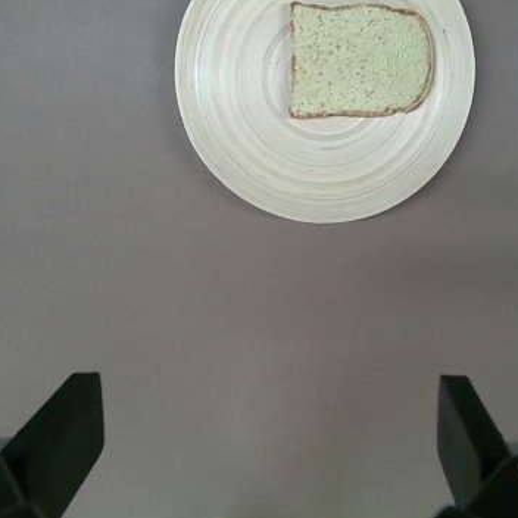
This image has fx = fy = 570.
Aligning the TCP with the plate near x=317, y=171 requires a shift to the right.
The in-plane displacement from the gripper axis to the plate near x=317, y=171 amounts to 0.021 m to the right and 0.046 m up.
